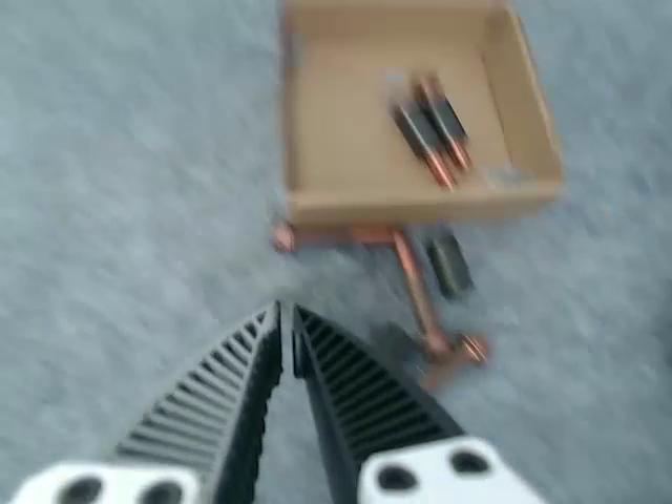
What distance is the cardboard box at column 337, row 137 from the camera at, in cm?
~30.7 cm
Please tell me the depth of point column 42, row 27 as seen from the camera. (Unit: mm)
~334 mm
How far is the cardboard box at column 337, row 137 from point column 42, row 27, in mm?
~226 mm
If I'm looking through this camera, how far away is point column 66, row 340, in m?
~0.245 m
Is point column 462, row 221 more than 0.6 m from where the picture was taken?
nope
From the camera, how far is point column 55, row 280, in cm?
~25.7 cm
